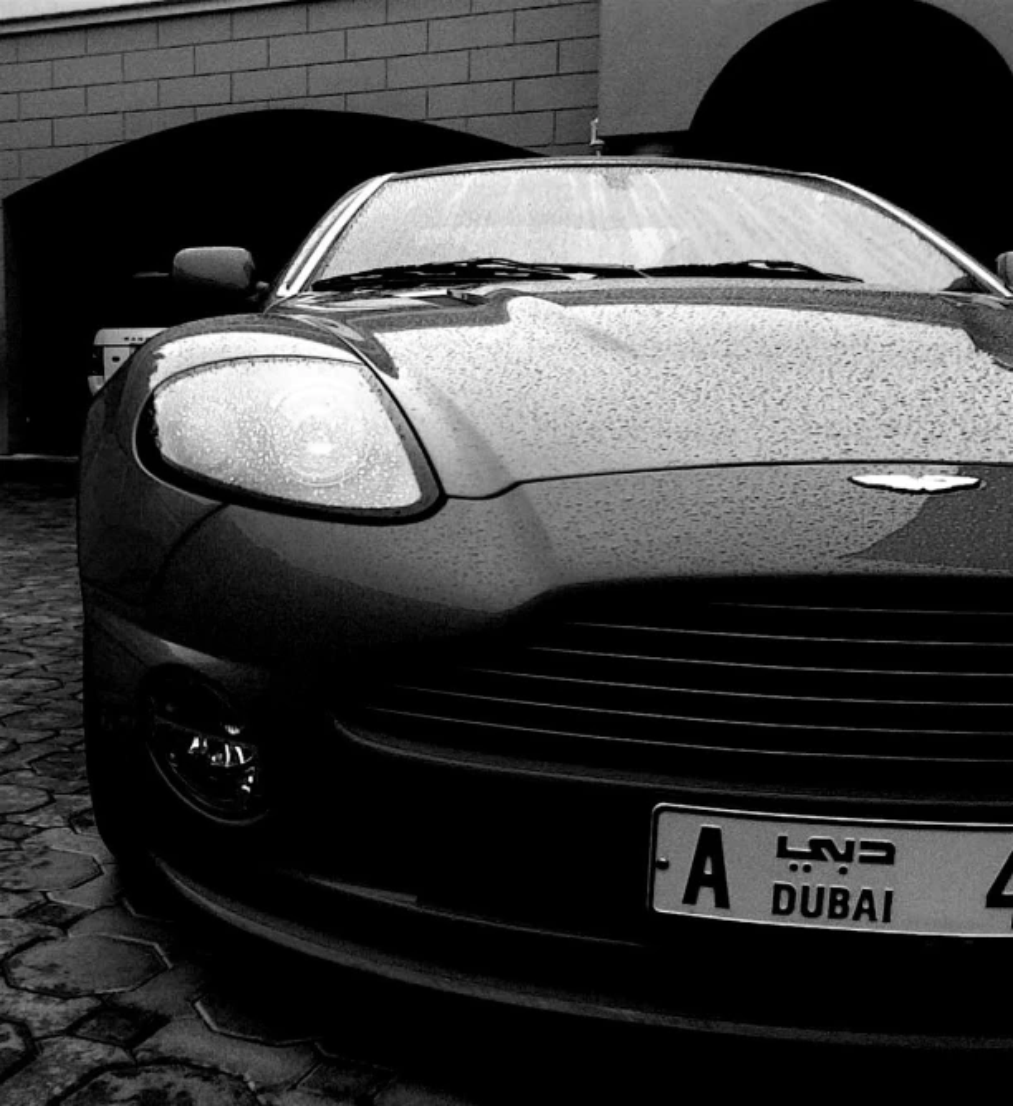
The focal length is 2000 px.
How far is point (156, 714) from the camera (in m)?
2.579
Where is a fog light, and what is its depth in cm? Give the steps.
Pixel: (207, 754)
Endpoints: (159, 696), (255, 815)
Size in pixels = sqrt((255 - 159)^2 + (815 - 696)^2) = 153 px
Physical size ≈ 19.4 cm
Depth = focal length * physical size / size in pixels = 2000 * 19.4 / 153 = 253.6 cm
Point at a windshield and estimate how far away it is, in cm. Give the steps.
Pixel: (634, 224)
Endpoints: (356, 219), (962, 274)
Size in pixels = sqrt((962 - 356)^2 + (274 - 219)^2) = 608 px
Physical size ≈ 114.8 cm
Depth = focal length * physical size / size in pixels = 2000 * 114.8 / 608 = 377.6 cm
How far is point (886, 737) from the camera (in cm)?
232.7
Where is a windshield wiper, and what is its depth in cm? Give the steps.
Pixel: (464, 274)
Endpoints: (315, 280), (639, 270)
Size in pixels = sqrt((639 - 315)^2 + (280 - 270)^2) = 324 px
Physical size ≈ 58.2 cm
Depth = focal length * physical size / size in pixels = 2000 * 58.2 / 324 = 359.3 cm
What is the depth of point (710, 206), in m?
3.809
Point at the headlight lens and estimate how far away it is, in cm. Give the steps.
Pixel: (288, 434)
Endpoints: (153, 401), (411, 461)
Size in pixels = sqrt((411 - 153)^2 + (461 - 401)^2) = 265 px
Physical size ≈ 34.8 cm
Depth = focal length * physical size / size in pixels = 2000 * 34.8 / 265 = 262.6 cm
